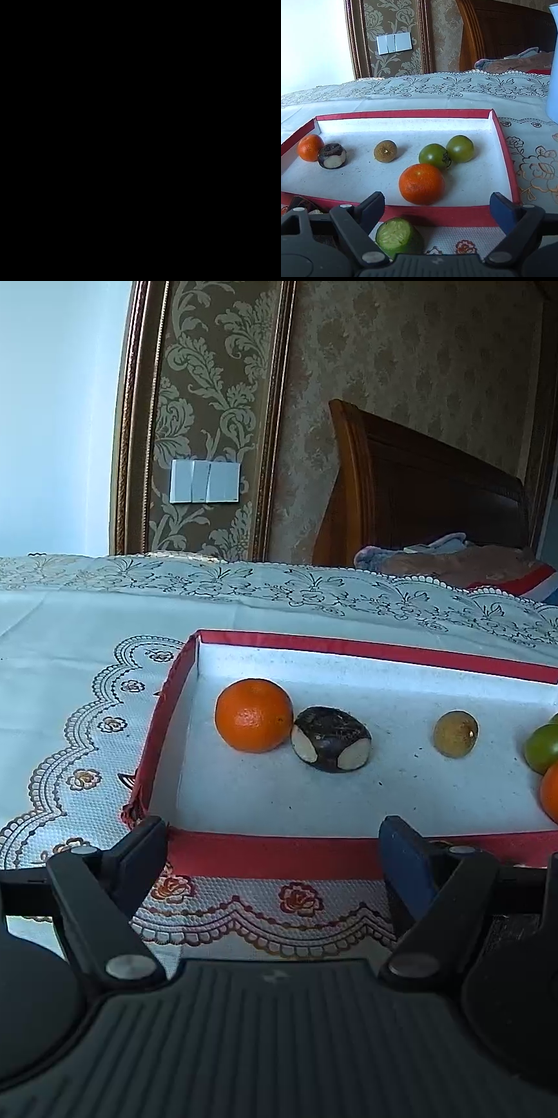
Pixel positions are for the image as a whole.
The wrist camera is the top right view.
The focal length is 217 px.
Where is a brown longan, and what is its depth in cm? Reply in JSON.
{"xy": [385, 151], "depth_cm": 26.3}
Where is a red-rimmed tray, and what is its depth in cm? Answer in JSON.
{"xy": [507, 156], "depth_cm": 22.0}
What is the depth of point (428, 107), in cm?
42.7
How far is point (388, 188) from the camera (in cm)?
23.4
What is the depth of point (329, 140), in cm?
34.1
